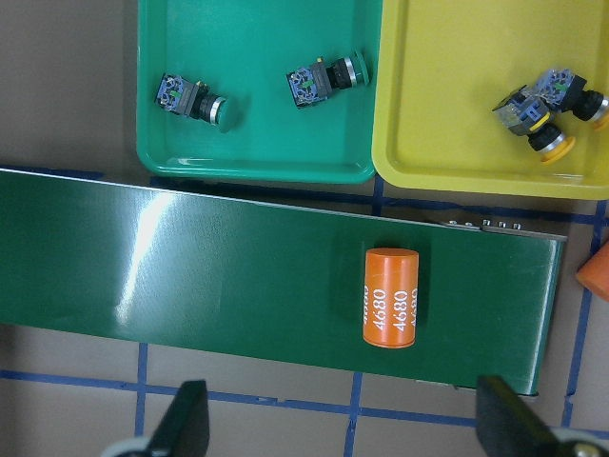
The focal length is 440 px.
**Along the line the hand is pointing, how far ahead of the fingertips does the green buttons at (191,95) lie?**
30.0 cm

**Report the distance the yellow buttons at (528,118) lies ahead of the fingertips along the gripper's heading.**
28.4 cm

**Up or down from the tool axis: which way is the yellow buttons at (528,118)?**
Up

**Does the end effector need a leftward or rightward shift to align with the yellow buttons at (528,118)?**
Right

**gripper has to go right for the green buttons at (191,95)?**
Nope

